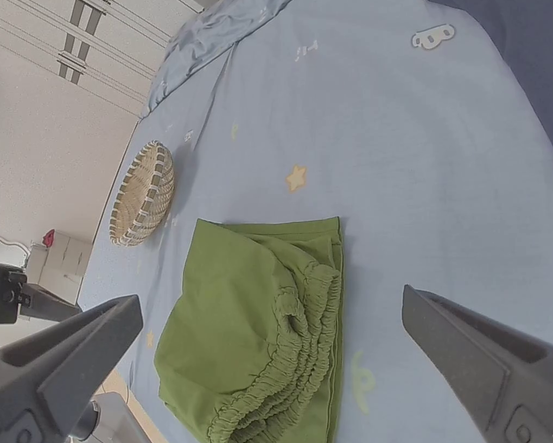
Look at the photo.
Seen from the camera, the point at (469, 247) lies at a depth of 19.5 cm.
The camera sees the point at (121, 131) at a depth of 245.1 cm.
The estimated depth of the point at (115, 132) from the camera is 243.8 cm.
The point at (329, 231) has a depth from the camera of 28.8 cm.
Looking at the point at (364, 222) and the point at (127, 49), the one further back is the point at (127, 49).
The distance between the lens and the point at (427, 104) is 24.4 cm.
